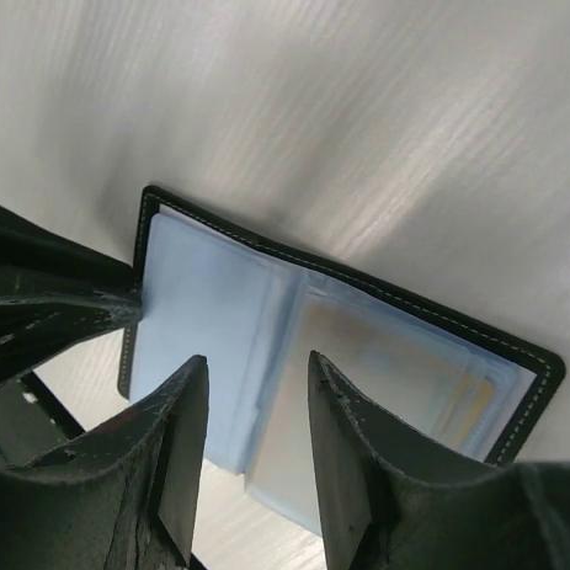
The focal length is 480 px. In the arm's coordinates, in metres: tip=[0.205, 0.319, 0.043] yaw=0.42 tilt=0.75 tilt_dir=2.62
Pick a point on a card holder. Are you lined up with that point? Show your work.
Card holder: pixel (244, 301)
Spot straight below the gripper: (296, 337)
Gap right in the picture ≈ -0.020 m
Gap up in the picture ≈ 0.011 m
Picture right, in the arm's axes = (cos(yaw), sin(yaw)) = (cos(0.42), sin(0.42)) = (0.913, 0.408)
Picture up, in the arm's axes = (-sin(yaw), cos(yaw)) = (-0.408, 0.913)
Move = gap right * picture right + gap up * picture up = -0.020 * (0.913, 0.408) + 0.011 * (-0.408, 0.913) = (-0.023, 0.002) m
New position = tip + move = (0.205, 0.319) + (-0.023, 0.002) = (0.182, 0.321) m
Length of the move = sqrt((-0.023)^2 + 0.002^2) = 0.023 m
Lined up (within 0.02 m)? 0.023 >= 0.02, so no
